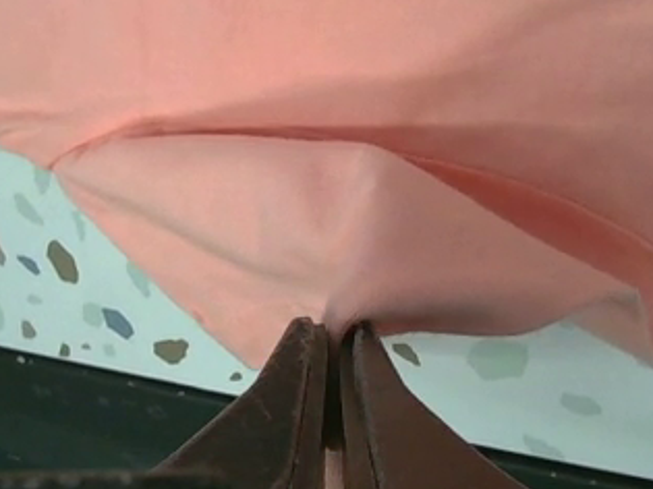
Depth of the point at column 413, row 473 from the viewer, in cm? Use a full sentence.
The estimated depth of the point at column 413, row 473 from the camera is 7.6 cm.
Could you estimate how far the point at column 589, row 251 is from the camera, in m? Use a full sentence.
Relative to the camera, the point at column 589, row 251 sits at a depth of 0.203 m.
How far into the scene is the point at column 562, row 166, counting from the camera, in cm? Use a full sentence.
The distance between the lens and the point at column 562, row 166 is 20.4 cm.
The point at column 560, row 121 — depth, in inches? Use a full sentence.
The point at column 560, row 121 is at a depth of 7.9 in.
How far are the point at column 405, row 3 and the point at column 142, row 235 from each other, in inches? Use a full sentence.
The point at column 405, row 3 and the point at column 142, row 235 are 5.0 in apart.
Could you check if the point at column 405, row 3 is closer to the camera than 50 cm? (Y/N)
Y
